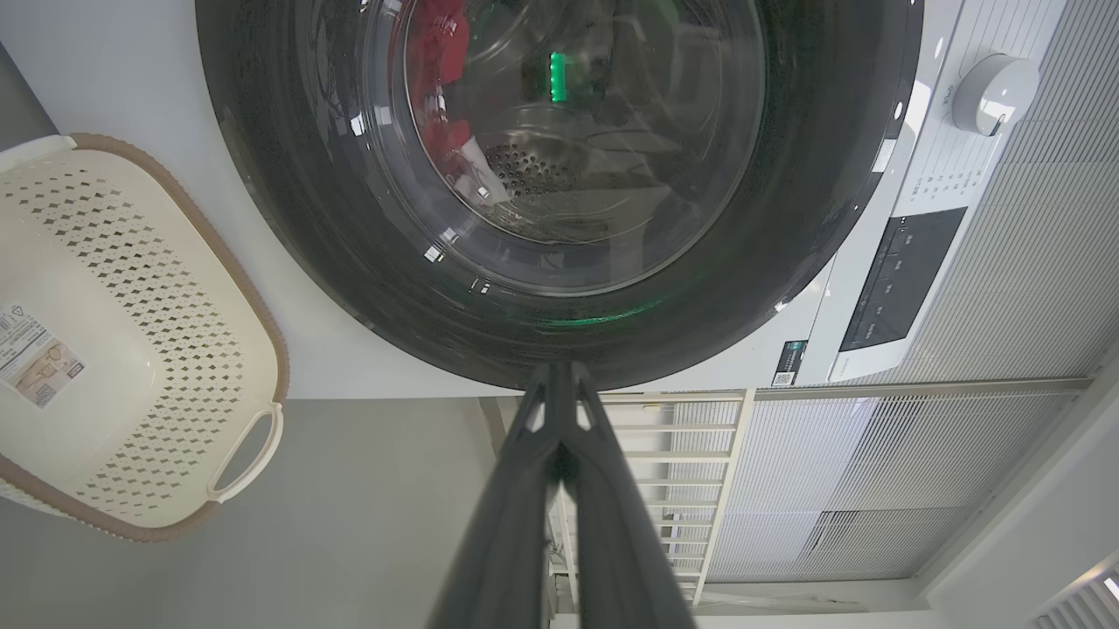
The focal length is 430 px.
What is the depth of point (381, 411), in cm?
90.5
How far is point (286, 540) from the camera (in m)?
0.617
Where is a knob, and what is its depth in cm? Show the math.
Pixel: (997, 93)
Edge pixels: (982, 135), (1008, 56)
Apparent size = sqrt((1008 - 982)**2 + (135 - 56)**2) = 83 px
Physical size ~ 5.2 cm
Depth = focal length * physical size / apparent size = 430 * 5.2 / 83 = 26.9 cm
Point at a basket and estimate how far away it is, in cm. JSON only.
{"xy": [145, 356], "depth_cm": 42.4}
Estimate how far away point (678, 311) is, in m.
0.369
